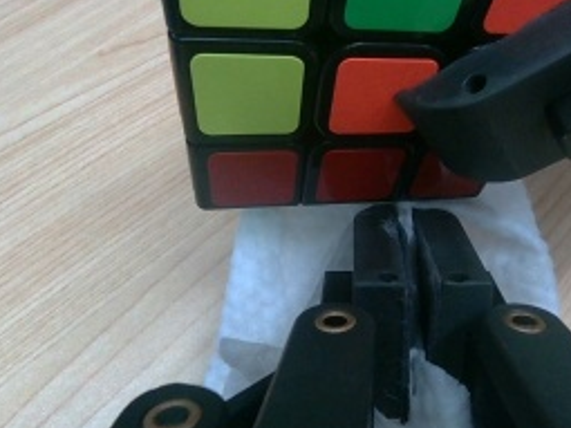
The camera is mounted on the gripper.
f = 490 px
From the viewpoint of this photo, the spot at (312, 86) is 67 mm away.
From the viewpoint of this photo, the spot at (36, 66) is 204 mm away.
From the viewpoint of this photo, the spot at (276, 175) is 83 mm away.
